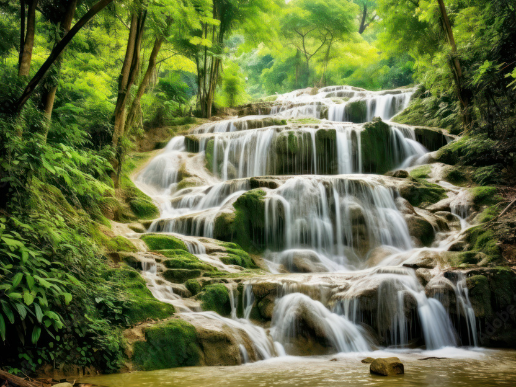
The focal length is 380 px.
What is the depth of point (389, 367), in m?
4.27
